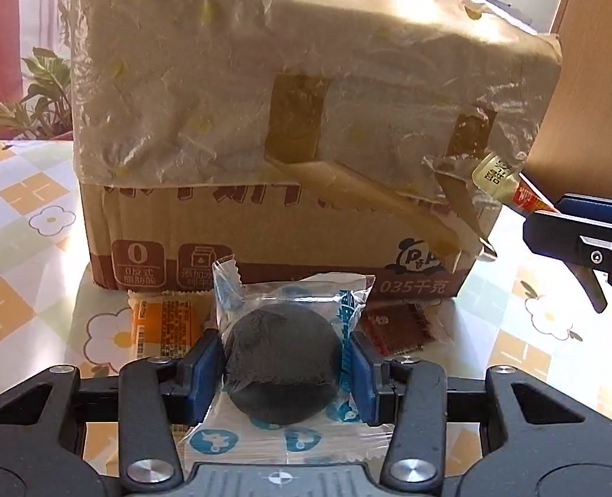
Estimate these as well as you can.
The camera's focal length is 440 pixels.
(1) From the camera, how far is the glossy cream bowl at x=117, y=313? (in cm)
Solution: The camera can't see the glossy cream bowl from here.
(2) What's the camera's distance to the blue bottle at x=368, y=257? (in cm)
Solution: This photo doesn't show any blue bottle.
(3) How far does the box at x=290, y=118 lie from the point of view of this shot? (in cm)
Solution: 22.7 cm
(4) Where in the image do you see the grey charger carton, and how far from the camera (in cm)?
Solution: The camera can't see the grey charger carton from here.
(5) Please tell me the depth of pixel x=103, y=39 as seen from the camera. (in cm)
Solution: 18.3 cm
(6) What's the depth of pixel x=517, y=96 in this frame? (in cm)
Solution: 24.1 cm
